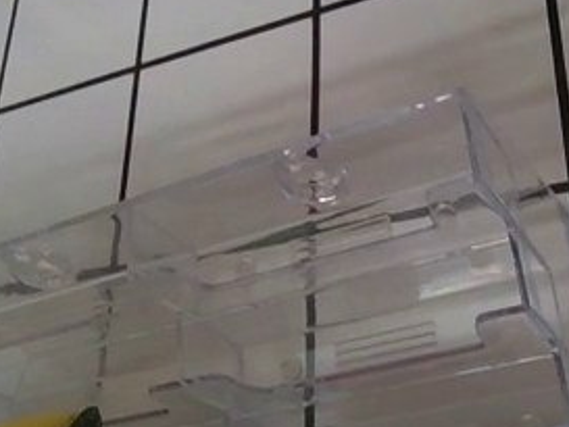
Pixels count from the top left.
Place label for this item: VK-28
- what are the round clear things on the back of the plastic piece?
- Suction cups, by the look of them
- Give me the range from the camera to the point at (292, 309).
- 30.8 cm
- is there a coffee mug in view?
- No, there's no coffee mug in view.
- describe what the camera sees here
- A clear plastic holder with suction cups is fixed to a white tiled wall with dark grout, with a bit of something yellow and black at the bottom left.
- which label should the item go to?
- It should go to VK-28.
